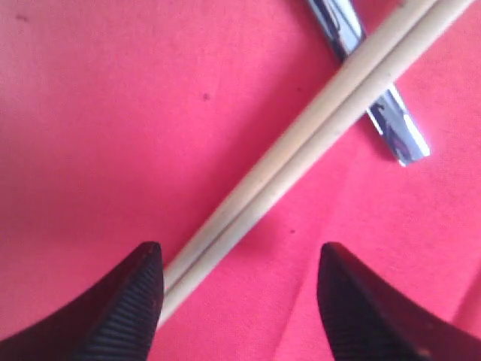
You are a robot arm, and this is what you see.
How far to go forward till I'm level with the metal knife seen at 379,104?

About 13 mm

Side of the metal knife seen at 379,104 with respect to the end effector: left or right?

Right

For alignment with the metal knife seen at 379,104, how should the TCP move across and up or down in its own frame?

Right 42 mm / up 51 mm

